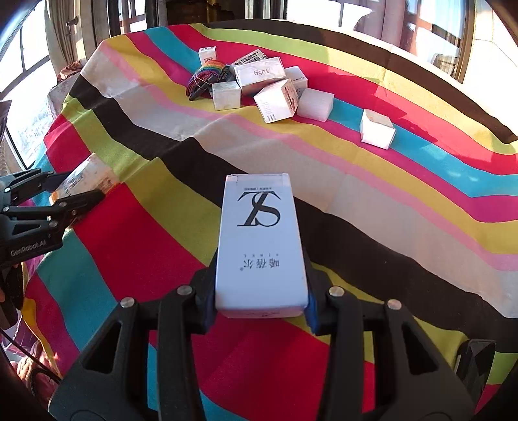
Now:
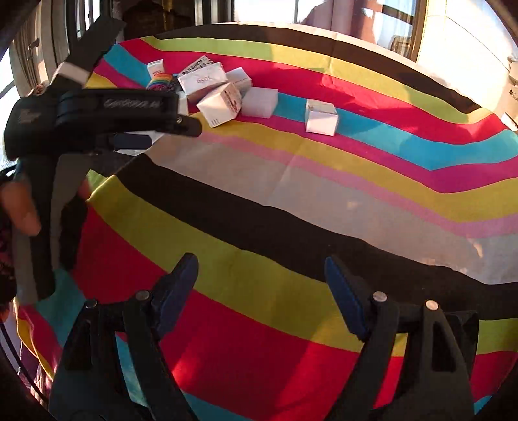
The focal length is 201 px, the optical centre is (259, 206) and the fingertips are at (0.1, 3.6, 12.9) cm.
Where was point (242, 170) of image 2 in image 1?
[300, 171]
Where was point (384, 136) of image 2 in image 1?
[432, 156]
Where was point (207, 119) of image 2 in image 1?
[263, 114]
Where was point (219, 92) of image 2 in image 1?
[277, 88]
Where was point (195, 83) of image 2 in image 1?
[252, 75]
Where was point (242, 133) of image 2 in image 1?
[299, 133]
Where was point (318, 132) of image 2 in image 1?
[373, 143]
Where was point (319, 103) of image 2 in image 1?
[375, 114]
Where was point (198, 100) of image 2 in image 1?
[254, 93]
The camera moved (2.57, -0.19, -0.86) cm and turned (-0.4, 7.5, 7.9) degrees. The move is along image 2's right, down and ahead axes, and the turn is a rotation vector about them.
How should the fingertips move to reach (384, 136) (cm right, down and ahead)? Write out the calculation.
In image 1: (432, 156)
Lens distortion: too large to triangulate
Depth by eye ≈ 23.9 cm
Right of the camera ≈ 18.3 cm
Down from the camera ≈ -10.3 cm
Offset = (right, down, depth) − fingertips = (18.3, -10.3, 23.9) − (0.1, 3.6, 12.9) = (18.2, -13.9, 11.0) cm
Would the fingertips close on that exact spot? no
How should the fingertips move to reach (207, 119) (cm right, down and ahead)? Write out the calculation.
In image 1: (263, 114)
Lens distortion: too large to triangulate
Depth by eye ≈ 23.8 cm
Right of the camera ≈ -6.8 cm
Down from the camera ≈ -11.3 cm
Offset = (right, down, depth) − fingertips = (-6.8, -11.3, 23.8) − (0.1, 3.6, 12.9) = (-6.9, -14.9, 10.9) cm
Would the fingertips close on that exact spot? no
